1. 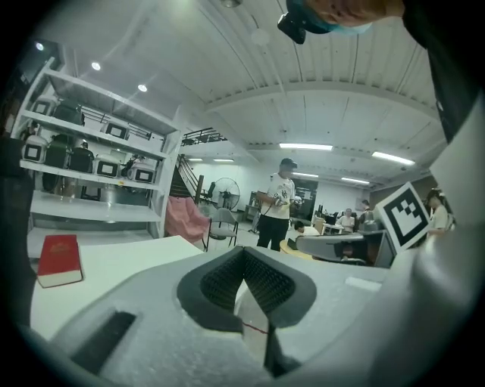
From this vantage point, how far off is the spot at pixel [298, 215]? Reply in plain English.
About 5.83 m from the camera.
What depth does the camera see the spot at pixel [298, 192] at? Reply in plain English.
5.92 m, roughly.
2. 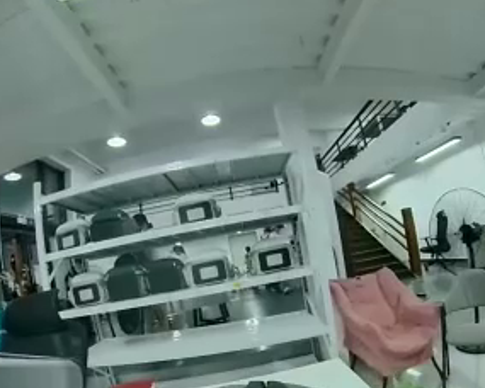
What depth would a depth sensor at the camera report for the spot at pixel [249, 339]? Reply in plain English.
I'd say 1.60 m.
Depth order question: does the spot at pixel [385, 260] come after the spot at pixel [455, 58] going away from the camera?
Yes.
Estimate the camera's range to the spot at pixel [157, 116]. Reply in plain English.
Depth: 2.55 m.
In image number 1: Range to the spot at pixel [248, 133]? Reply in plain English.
Approximately 3.32 m.
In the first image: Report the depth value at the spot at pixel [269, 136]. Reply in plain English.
Roughly 3.21 m.
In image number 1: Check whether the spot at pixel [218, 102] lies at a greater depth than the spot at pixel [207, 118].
No.
